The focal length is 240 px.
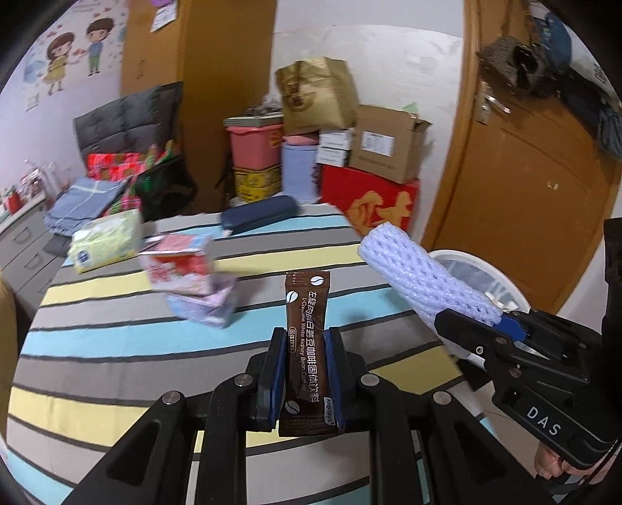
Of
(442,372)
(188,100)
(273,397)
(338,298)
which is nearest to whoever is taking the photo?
(273,397)

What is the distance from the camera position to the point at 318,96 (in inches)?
27.15

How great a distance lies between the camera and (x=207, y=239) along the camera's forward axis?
20.7 cm

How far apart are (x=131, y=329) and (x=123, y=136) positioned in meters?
0.740

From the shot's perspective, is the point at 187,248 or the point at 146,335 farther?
the point at 146,335

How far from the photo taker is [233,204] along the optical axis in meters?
1.111

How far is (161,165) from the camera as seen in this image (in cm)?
56.6

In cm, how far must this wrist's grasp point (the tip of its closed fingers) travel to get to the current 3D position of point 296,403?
4.4

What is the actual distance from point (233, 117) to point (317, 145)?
435 millimetres

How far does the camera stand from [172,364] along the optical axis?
0.193 m

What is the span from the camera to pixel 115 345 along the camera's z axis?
192 mm

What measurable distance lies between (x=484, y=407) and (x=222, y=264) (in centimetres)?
36.6

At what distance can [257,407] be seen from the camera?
6.8cm

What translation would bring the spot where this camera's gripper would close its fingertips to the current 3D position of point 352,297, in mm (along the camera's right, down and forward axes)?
(54, -5, 153)

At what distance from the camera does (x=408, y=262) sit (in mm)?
147

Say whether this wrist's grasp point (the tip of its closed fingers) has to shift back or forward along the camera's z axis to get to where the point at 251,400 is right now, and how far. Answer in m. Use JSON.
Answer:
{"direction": "back", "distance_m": 0.059}

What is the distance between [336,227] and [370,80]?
2.723ft

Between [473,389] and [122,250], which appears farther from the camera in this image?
[122,250]

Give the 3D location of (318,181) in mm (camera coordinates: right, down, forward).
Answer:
(44, -393, 988)

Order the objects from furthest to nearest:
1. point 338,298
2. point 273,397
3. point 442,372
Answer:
point 338,298, point 442,372, point 273,397

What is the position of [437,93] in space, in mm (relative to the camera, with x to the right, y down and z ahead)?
(506, -702, 634)

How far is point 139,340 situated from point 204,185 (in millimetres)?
938

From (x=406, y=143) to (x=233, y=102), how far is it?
0.773m

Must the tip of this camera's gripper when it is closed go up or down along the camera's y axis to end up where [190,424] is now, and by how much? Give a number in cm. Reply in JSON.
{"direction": "down", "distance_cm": 1.8}

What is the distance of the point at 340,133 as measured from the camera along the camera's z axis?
777mm

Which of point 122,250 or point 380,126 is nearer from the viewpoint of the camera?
point 122,250

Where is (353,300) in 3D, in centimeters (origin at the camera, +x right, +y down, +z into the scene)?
(5.4, 3.3, 27.9)
